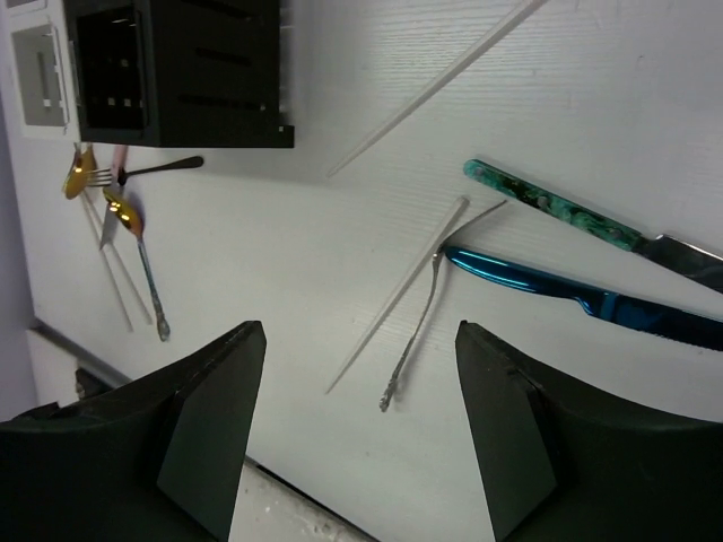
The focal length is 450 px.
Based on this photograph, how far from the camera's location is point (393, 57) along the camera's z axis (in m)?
0.322

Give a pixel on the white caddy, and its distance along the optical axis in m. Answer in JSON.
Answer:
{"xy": [40, 73], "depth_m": 0.389}

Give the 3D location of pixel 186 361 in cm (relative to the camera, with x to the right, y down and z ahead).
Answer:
(-4.1, 2.2, 10.6)

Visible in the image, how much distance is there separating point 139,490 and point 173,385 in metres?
0.024

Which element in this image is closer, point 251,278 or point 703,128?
point 703,128

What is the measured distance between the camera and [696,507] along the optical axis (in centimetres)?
4.7

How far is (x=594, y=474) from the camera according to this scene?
0.060 m

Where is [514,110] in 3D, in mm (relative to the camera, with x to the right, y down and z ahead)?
(101, -102, 284)

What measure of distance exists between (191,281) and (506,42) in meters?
0.406

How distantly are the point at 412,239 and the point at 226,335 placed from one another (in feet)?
0.770

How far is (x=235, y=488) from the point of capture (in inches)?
4.59

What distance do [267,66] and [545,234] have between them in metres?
0.244

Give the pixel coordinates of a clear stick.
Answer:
[395, 294]

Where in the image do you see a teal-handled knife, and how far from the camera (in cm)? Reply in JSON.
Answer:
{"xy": [554, 208], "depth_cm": 27.8}

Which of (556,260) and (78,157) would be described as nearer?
(556,260)

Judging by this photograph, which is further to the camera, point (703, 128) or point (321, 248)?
point (321, 248)

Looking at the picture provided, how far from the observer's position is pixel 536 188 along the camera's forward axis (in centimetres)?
28.2

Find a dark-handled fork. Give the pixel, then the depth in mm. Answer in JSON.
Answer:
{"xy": [158, 169], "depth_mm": 506}

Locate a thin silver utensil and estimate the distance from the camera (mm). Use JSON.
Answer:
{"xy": [416, 332], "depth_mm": 354}

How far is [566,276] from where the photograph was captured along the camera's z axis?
0.287m

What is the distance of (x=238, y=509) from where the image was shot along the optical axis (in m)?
0.560

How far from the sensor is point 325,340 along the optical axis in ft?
1.367

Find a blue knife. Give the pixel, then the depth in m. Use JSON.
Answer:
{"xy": [565, 291], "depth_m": 0.287}
